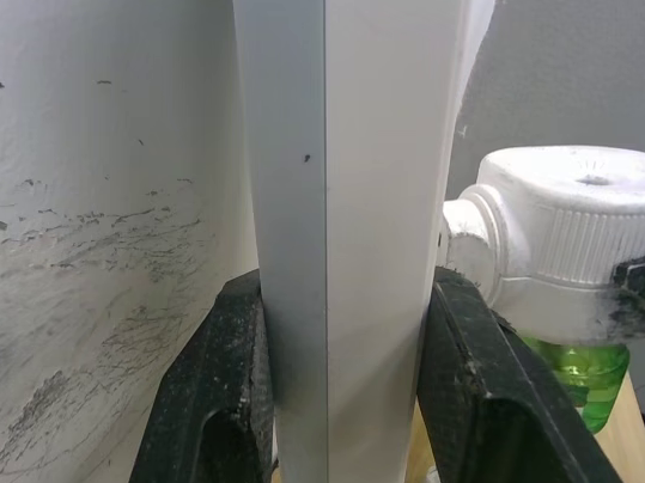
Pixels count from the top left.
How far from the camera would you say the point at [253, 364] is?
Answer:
roughly 0.067 m
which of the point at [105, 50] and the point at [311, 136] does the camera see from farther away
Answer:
the point at [105, 50]
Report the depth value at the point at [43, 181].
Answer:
roughly 0.090 m
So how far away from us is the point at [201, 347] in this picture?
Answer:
roughly 0.069 m
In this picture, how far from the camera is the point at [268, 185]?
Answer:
roughly 0.068 m
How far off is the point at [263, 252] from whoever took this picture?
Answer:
roughly 0.073 m
